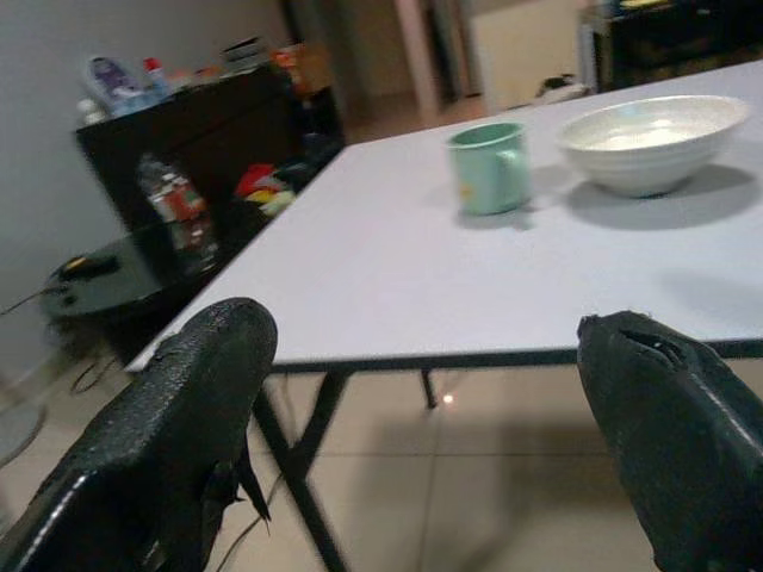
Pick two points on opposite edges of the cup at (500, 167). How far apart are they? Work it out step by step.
True span ~ 7.3 cm
Opposite edges: (456, 172), (526, 165)
Apparent span = sqrt((526 - 456)**2 + (172 - 165)**2) = 70 px
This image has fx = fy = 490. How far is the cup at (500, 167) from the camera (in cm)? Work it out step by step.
Depth = focal length * true span / apparent span = 490 * 7.3 / 70 = 51.1 cm
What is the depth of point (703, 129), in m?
0.46
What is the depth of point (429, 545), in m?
0.88
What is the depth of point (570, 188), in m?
0.53
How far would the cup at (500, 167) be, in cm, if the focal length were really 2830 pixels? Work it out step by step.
Depth = focal length * true span / apparent span = 2830 * 7.3 / 70 = 295.1 cm
